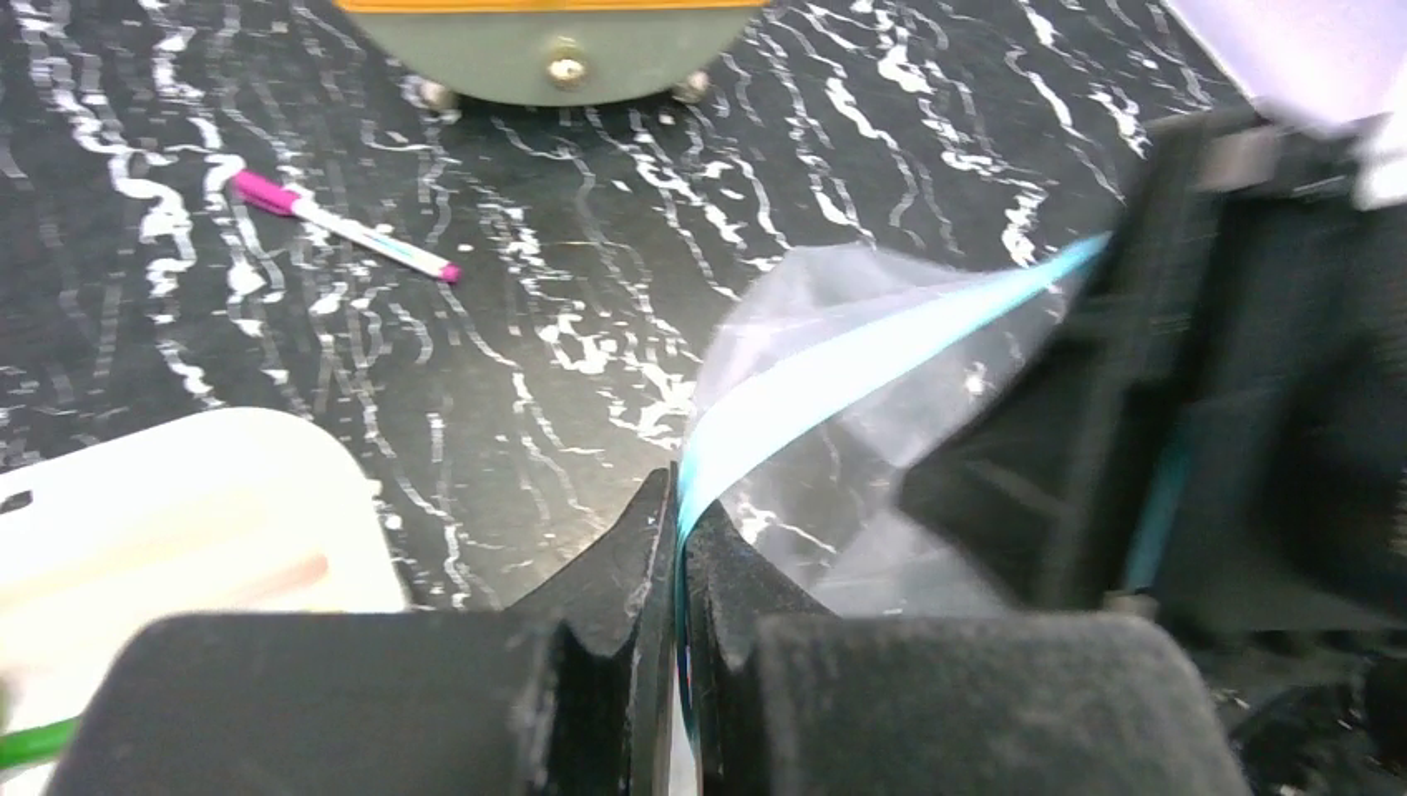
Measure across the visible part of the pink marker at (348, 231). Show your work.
Actual span ~ 14.4 cm
Edge pixels: (232, 179), (456, 280)
Span in pixels = sqrt((456 - 232)**2 + (280 - 179)**2) = 246 px
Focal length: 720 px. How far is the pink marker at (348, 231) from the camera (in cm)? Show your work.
Distance = focal length * actual span / span in pixels = 720 * 14.4 / 246 = 42.1 cm
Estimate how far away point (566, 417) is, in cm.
39.3
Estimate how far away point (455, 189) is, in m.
0.43
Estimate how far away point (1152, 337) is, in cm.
12.2
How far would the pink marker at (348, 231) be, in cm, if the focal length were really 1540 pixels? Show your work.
Distance = focal length * actual span / span in pixels = 1540 * 14.4 / 246 = 90.1 cm
